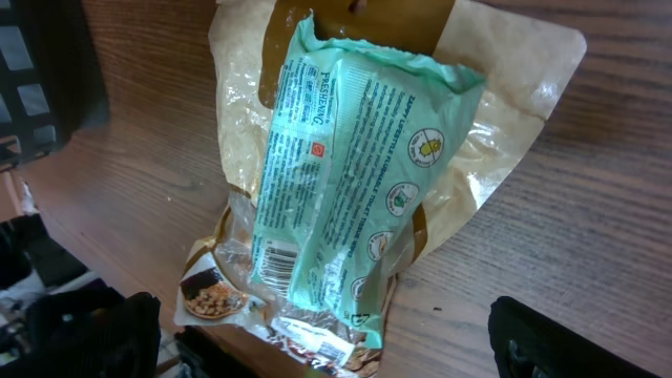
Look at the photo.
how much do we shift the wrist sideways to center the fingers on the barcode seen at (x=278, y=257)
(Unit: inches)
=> Probably 0.9 inches to the left.
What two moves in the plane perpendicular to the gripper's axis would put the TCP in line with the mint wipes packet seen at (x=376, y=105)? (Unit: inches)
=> Shift 0.6 inches to the right and 1.9 inches up.
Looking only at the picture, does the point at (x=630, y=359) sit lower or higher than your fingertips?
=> In the picture, the point at (x=630, y=359) appears lower than the fingertips.
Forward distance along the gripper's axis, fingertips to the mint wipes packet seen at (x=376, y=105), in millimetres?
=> Something like 43 millimetres.
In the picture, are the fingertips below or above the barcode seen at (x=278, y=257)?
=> The fingertips appear below the barcode seen at (x=278, y=257) in the picture.
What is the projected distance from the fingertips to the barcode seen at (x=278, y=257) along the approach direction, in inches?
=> 2.0 inches more.
